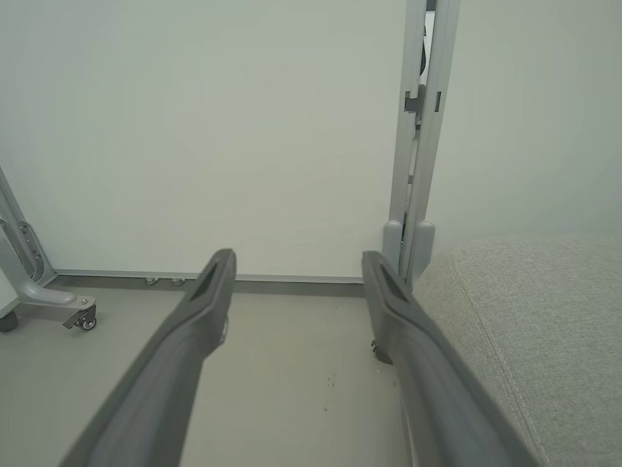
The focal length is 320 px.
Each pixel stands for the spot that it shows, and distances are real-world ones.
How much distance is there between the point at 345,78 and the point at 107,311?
32.59 inches

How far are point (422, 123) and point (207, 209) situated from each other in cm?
49.7

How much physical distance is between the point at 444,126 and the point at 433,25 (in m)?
0.174

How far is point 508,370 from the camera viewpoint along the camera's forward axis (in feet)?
0.901

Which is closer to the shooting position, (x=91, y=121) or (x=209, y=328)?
(x=209, y=328)

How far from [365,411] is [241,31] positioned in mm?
722

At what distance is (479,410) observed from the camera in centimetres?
6.1

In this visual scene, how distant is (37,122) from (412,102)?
2.659 feet

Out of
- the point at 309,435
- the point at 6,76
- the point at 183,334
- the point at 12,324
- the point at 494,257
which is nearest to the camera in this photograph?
the point at 183,334

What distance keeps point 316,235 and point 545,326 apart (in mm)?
505

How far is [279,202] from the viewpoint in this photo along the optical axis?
28.28 inches

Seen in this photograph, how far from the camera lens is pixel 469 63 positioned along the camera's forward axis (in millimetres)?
566

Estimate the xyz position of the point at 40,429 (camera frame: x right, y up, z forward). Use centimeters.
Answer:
(-50.9, -37.1, 54.2)

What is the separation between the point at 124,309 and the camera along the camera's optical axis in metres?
0.832

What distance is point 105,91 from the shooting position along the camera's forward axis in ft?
2.041

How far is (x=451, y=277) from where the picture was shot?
403mm

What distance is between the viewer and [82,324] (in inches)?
29.18

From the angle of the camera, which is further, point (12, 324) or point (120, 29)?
point (12, 324)

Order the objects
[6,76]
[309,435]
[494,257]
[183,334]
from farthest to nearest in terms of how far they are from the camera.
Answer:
[6,76] > [309,435] > [494,257] > [183,334]

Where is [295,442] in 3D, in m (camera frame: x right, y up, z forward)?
(-0.026, -0.351, 0.531)

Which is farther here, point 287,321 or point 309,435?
point 287,321

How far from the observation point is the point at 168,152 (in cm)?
67.7

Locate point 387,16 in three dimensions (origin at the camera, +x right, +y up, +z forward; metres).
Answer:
(0.130, 0.369, 0.543)
